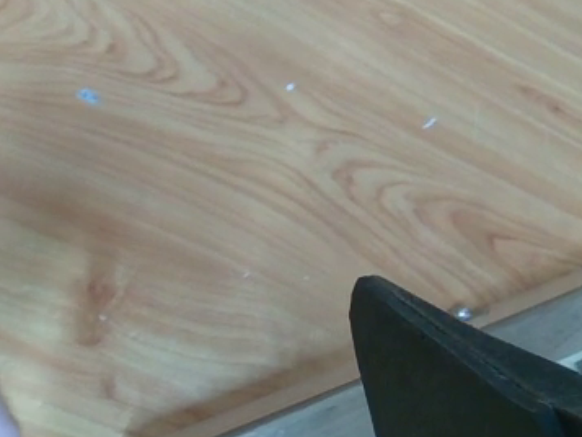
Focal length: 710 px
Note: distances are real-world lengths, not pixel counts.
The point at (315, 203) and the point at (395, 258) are 0.042 m apart.
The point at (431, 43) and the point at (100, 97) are 0.146 m apart.
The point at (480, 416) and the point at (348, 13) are 0.234 m apart.
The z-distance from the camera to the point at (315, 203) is 0.295 m.
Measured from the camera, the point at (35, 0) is 0.253 m away.
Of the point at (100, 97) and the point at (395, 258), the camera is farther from the point at (395, 258).
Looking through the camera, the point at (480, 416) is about 0.097 m away.
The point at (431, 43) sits 0.318 m from the camera.
